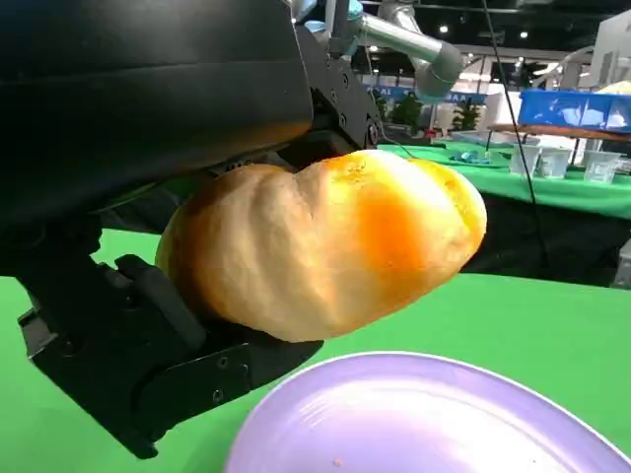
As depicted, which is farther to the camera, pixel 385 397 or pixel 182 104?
pixel 385 397

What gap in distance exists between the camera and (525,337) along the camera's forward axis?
334mm

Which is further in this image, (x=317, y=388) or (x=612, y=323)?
(x=612, y=323)

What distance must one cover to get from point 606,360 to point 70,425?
0.38m

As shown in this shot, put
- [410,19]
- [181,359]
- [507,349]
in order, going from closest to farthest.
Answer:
1. [181,359]
2. [507,349]
3. [410,19]

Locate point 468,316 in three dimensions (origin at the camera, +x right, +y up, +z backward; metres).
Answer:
(0.139, -0.075, -0.365)

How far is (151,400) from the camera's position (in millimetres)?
85

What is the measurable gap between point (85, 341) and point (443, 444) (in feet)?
0.65

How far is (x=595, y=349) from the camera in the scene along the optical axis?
0.32 meters

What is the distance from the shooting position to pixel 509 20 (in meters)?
4.18

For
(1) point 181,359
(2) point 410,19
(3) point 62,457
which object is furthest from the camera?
(2) point 410,19

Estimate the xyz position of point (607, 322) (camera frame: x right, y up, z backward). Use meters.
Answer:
(0.277, -0.082, -0.370)

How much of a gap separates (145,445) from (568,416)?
221 millimetres

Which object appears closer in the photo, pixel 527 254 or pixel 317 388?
pixel 317 388

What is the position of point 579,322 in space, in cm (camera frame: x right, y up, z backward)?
(24.6, -8.1, -36.6)

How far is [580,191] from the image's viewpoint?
0.72 m

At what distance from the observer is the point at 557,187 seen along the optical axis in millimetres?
733

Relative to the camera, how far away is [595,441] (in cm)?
19.6

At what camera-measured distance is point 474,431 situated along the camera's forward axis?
221 millimetres

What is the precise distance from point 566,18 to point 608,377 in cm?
505.1

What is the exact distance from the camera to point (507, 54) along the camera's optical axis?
4268 mm

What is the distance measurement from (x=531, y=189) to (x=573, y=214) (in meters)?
0.09

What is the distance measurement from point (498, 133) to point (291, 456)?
122.2 centimetres
